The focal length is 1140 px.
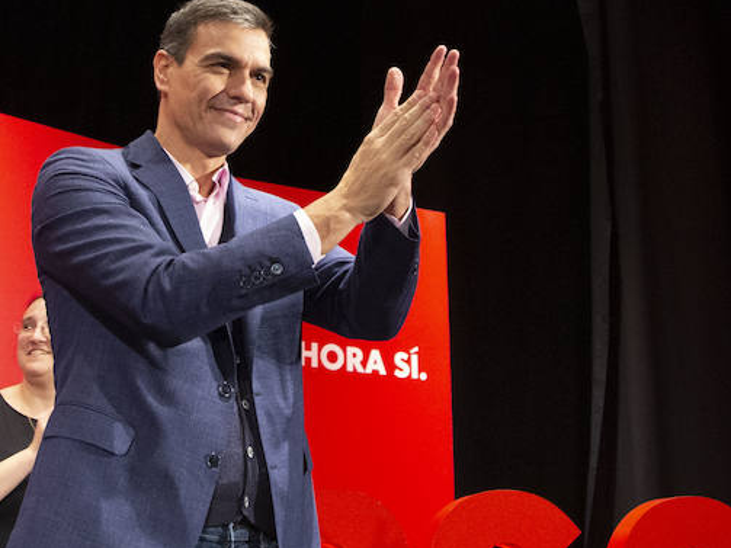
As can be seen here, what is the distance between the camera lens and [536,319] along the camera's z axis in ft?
24.3

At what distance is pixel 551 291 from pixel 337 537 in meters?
4.01

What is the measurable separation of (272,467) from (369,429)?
3717 millimetres

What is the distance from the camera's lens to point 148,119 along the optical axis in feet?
26.5

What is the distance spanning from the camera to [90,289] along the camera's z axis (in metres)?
1.43

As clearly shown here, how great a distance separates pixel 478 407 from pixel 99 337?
19.8 ft

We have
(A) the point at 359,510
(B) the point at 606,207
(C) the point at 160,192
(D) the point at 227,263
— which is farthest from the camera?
(B) the point at 606,207

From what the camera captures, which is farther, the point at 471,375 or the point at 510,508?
the point at 471,375

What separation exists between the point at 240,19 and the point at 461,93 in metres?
5.74

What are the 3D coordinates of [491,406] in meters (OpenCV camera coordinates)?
(0.76, 0.82, 7.36)

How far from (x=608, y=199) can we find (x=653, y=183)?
0.61 m

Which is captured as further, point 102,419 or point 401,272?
point 401,272

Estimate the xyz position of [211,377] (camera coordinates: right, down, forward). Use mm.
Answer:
(-202, 135, 1483)

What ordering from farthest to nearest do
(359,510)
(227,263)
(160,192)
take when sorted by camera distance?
(359,510)
(160,192)
(227,263)

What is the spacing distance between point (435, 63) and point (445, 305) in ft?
13.0

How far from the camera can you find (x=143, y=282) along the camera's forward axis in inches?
54.2

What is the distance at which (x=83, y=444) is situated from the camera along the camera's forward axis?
1.39m

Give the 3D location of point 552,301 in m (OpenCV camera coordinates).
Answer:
(1.14, 0.17, 7.44)

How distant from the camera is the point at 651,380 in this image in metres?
6.40

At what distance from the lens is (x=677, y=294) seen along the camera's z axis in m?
6.34

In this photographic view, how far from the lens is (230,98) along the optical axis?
1.70 m

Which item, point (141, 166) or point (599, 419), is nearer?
point (141, 166)

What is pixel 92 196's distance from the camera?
4.92 ft
